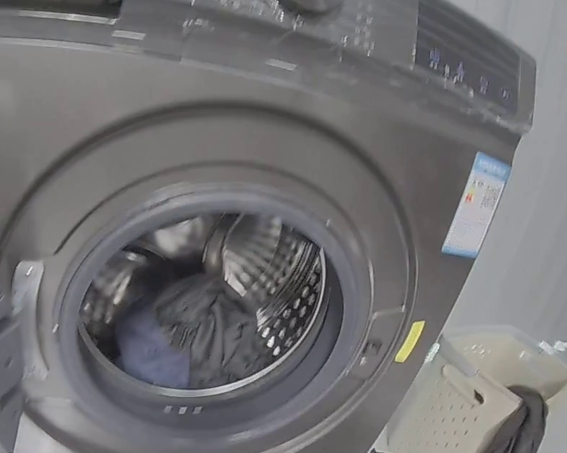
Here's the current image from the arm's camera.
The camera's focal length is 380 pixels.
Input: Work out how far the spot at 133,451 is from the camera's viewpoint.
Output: Around 38.3 cm.
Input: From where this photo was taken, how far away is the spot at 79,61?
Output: Approximately 22.8 cm.
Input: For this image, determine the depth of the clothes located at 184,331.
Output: About 52.9 cm.
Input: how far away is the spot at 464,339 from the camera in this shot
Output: It's about 91.4 cm away.
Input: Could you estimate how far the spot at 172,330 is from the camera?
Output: Roughly 53.4 cm.
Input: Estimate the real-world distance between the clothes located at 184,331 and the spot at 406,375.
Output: approx 31.9 cm
